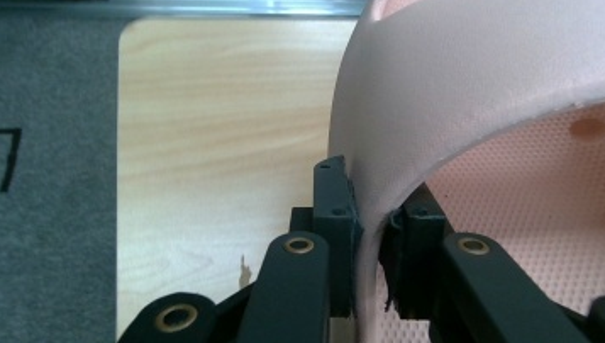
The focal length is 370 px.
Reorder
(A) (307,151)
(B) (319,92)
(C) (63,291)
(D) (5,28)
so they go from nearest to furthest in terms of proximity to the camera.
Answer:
(A) (307,151) < (B) (319,92) < (C) (63,291) < (D) (5,28)

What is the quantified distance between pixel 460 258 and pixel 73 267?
932mm

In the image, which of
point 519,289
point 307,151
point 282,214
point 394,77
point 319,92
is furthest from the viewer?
point 319,92

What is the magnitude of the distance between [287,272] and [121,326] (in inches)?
7.58

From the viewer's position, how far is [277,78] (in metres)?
0.296

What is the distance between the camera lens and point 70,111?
3.132 feet

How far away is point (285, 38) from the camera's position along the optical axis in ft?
1.026

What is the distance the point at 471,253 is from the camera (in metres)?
0.068

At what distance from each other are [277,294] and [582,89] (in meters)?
0.064

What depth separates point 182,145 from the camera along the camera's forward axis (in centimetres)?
26.2

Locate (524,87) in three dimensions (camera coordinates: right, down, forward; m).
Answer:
(0.041, -0.016, 0.066)

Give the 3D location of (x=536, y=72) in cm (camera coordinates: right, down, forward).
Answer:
(4.3, -1.8, 6.5)

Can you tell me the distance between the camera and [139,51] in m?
0.287

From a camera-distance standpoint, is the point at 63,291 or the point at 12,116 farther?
the point at 12,116

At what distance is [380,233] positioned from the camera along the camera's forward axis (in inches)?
3.37

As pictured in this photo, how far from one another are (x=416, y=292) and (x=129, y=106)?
250mm

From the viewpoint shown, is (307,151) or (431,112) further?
(307,151)

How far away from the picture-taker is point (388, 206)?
0.083m

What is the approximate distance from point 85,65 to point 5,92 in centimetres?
18.8

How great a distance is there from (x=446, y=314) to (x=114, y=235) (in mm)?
905

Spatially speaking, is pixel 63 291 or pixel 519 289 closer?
pixel 519 289

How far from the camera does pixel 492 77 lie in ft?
0.228

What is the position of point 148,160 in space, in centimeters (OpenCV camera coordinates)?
(-10.3, -0.7, 25.5)
